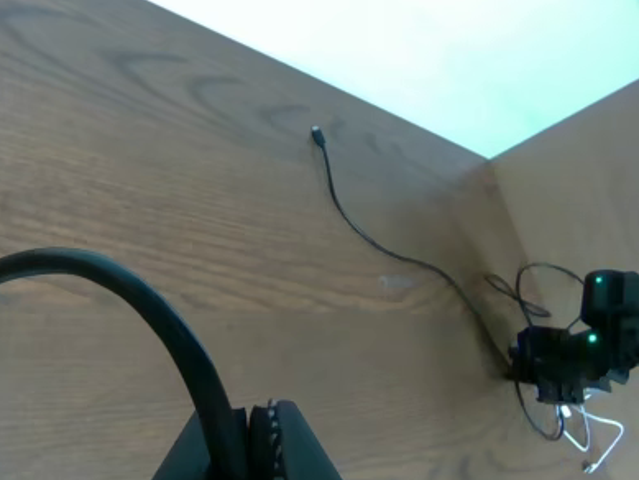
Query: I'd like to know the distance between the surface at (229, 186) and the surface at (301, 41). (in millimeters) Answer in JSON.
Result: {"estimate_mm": 267}
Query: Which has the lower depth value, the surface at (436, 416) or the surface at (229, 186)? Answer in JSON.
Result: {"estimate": "surface at (229, 186)"}
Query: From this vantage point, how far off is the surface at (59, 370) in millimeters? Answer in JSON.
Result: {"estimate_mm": 348}
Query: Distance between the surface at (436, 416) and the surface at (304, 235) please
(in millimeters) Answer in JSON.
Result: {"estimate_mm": 275}
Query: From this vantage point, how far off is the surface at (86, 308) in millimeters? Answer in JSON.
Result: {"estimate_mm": 380}
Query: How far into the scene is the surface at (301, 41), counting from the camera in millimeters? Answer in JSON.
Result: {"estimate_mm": 707}
